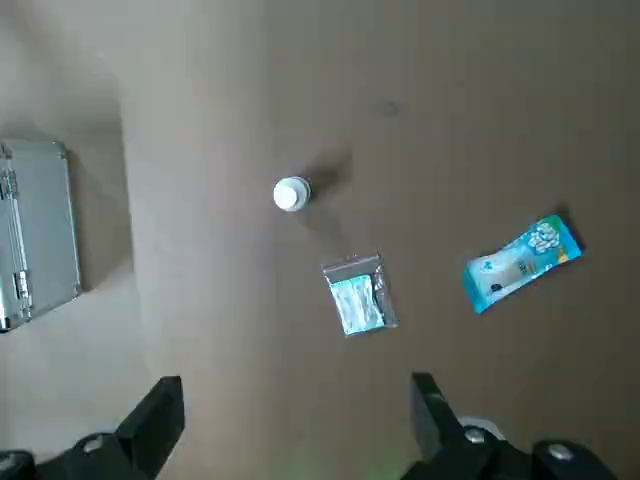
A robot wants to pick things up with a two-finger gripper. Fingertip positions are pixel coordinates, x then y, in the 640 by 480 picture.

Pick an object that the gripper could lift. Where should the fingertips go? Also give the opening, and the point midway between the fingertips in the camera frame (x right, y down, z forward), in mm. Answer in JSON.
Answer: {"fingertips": [[279, 173], [302, 214]], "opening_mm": 64, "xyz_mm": [-41, -65, 529]}

